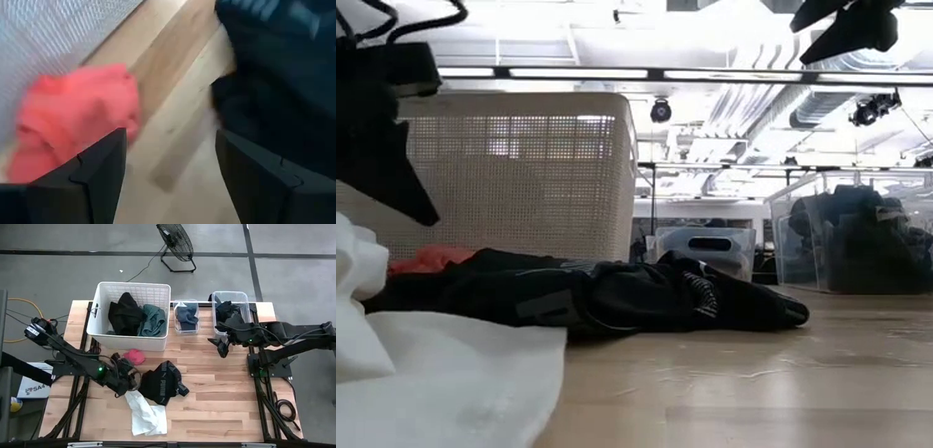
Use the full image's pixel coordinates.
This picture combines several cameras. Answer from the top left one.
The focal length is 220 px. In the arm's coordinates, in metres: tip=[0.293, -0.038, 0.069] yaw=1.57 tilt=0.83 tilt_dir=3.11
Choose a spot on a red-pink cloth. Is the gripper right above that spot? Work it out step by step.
Red-pink cloth: at (77, 124)
Spot straight below the gripper: (159, 169)
Offset right in the picture ~ -0.059 m
Offset up in the picture ~ 0.022 m
Picture right, in the arm's axes = (cos(yaw), sin(yaw)) = (cos(1.57), sin(1.57)) = (0.001, 1.000)
Picture up, in the arm's axes = (-sin(yaw), cos(yaw)) = (-1.000, 0.001)
Move = offset right * picture right + offset up * picture up = -0.059 * (0.001, 1.000) + 0.022 * (-1.000, 0.001) = (-0.022, -0.059) m
New position = tip + move = (0.293, -0.038) + (-0.022, -0.059) = (0.271, -0.097) m
Distance to move = sqrt((-0.022)**2 + (-0.059)**2) = 0.063 m
Lined up (within 0.02 m)? 0.063 >= 0.02, so no
